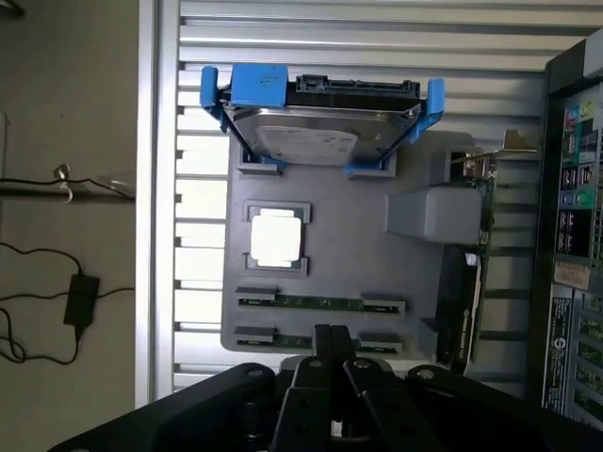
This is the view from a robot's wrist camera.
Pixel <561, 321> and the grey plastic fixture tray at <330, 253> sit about 209 mm from each other.
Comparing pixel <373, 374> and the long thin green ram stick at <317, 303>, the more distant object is the long thin green ram stick at <317, 303>.
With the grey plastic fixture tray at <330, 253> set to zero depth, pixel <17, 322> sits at 891 mm.
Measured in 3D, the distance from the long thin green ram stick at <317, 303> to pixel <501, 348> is 177 mm.
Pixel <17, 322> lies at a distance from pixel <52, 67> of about 846 mm.
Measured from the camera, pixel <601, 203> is 268 mm away.
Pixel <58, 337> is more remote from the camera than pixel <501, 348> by 878 mm.
